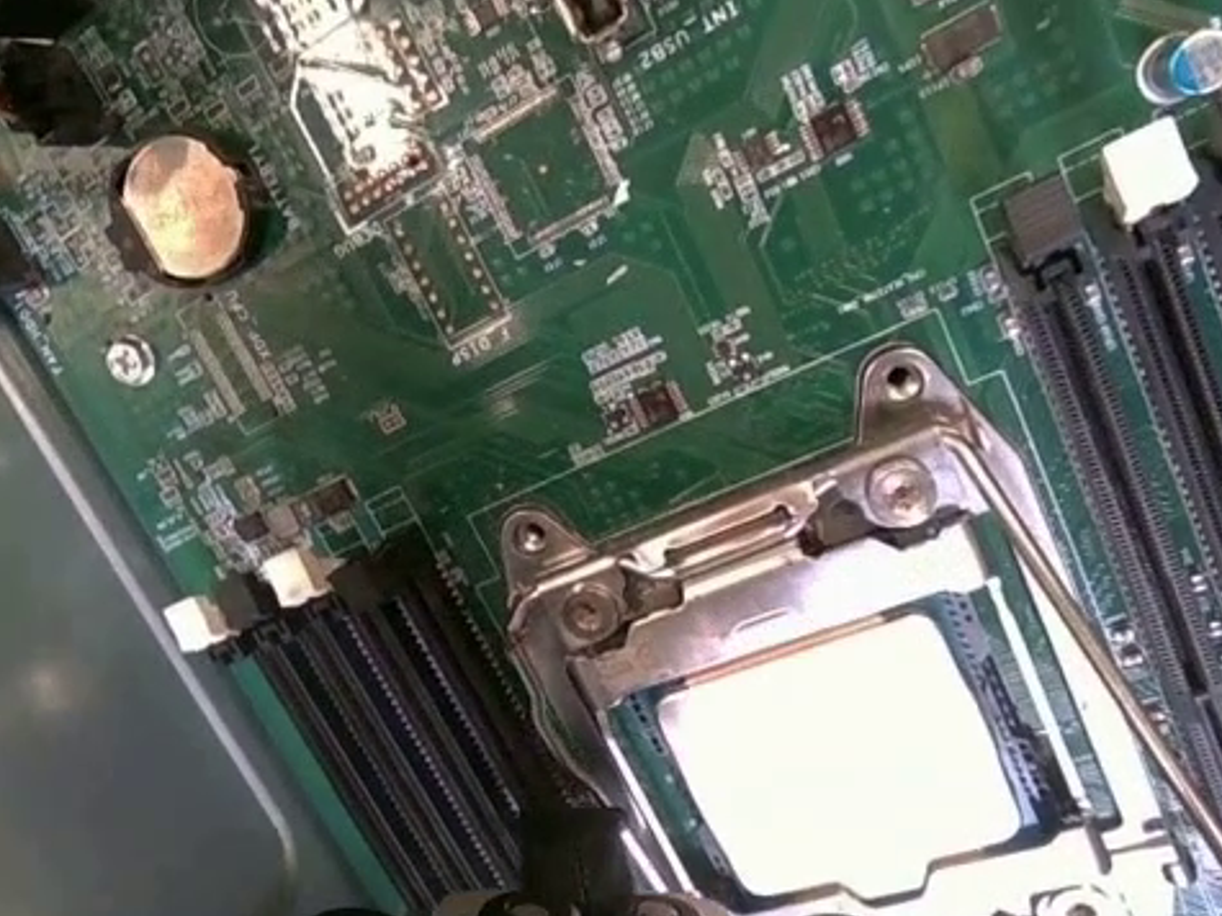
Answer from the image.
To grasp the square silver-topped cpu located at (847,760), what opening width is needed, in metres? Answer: 0.042 m
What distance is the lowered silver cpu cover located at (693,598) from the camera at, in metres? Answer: 0.143 m
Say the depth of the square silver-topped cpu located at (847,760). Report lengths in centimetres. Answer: 14.4 cm
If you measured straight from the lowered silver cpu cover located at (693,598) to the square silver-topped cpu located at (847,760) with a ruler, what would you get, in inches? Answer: 1.3 in
